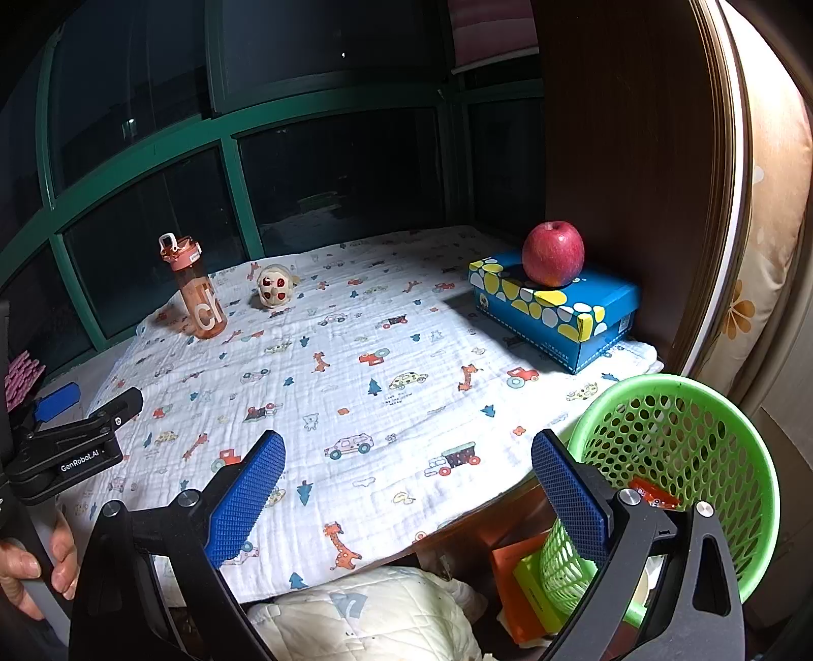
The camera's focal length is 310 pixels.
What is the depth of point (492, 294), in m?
0.439
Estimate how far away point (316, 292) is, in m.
0.655
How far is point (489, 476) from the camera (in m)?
0.267
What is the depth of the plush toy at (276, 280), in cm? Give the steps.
Actual span ≈ 9.1 cm
Endpoints: (265, 306), (284, 266)
Span in the image = √((284 - 265)² + (306 - 266)²) = 44 px
Depth = focal length × actual span / span in the image = 310 × 9.1 / 44 = 64.1 cm
